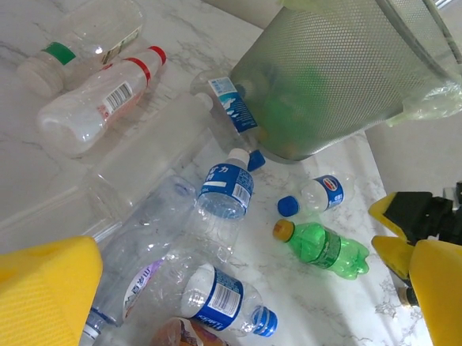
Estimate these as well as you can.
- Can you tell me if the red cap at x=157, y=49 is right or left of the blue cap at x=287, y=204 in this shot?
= left
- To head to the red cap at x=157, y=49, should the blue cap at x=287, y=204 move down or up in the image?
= up
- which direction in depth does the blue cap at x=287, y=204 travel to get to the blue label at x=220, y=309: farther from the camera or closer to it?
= closer
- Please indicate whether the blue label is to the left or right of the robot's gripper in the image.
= left
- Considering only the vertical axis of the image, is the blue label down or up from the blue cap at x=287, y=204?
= down
